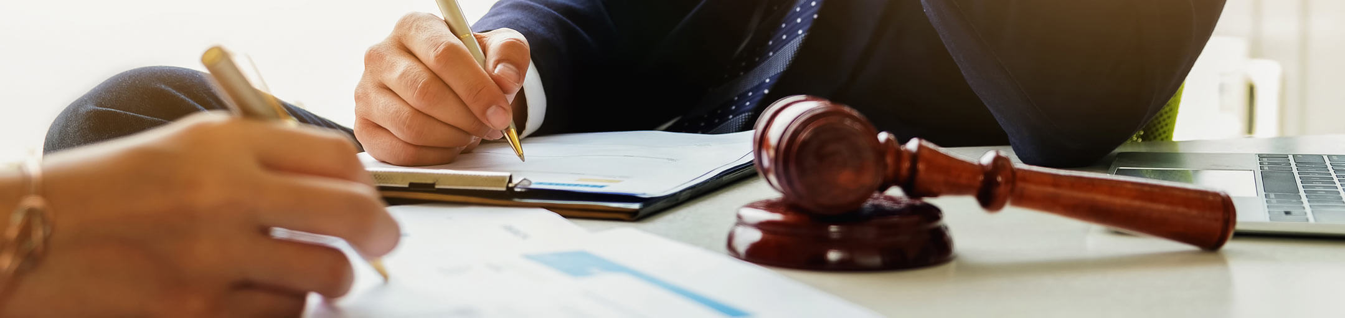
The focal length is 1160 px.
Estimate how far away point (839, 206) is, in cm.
54.0
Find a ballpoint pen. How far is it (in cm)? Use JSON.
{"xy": [254, 108], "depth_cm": 48.2}
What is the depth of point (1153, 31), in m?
0.793
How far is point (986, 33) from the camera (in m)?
0.813
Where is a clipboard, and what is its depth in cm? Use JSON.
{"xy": [589, 189], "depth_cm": 71.8}
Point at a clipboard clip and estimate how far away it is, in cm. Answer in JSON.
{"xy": [446, 179], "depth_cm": 73.6}
